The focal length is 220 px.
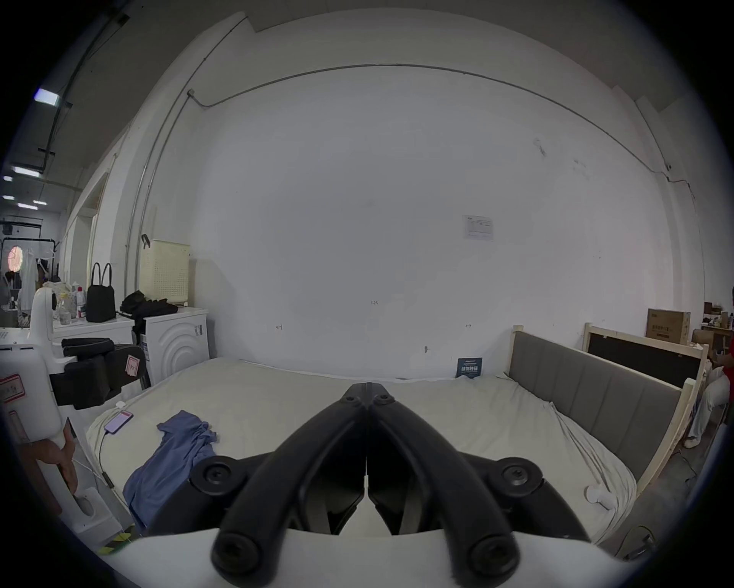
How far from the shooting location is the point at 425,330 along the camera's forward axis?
1.328m

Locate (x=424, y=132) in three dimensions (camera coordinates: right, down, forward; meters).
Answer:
(0.428, -1.207, 1.296)

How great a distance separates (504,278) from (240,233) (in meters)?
1.934

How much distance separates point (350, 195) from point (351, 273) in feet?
1.731

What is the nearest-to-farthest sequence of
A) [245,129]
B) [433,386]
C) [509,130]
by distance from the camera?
[433,386] < [509,130] < [245,129]

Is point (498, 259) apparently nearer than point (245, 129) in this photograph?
Yes

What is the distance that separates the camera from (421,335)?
133.0 cm

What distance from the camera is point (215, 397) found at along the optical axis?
79.4cm

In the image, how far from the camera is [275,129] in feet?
4.577

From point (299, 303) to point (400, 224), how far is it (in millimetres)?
837

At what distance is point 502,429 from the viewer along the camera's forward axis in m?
0.636

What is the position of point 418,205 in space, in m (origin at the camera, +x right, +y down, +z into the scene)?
(0.333, -0.576, 1.316)

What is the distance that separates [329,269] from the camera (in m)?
1.372

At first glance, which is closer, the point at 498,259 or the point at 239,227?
the point at 498,259

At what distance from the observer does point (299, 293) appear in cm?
139.4

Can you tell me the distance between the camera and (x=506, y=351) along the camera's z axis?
1276 mm

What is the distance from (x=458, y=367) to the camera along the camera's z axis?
1.309 meters

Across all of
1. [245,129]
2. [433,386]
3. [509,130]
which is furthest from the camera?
[245,129]

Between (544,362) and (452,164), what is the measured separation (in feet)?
4.524

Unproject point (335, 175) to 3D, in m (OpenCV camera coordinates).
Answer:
(-0.221, -0.825, 1.357)

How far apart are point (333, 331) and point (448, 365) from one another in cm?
78.9

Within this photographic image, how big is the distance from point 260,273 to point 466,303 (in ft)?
4.658
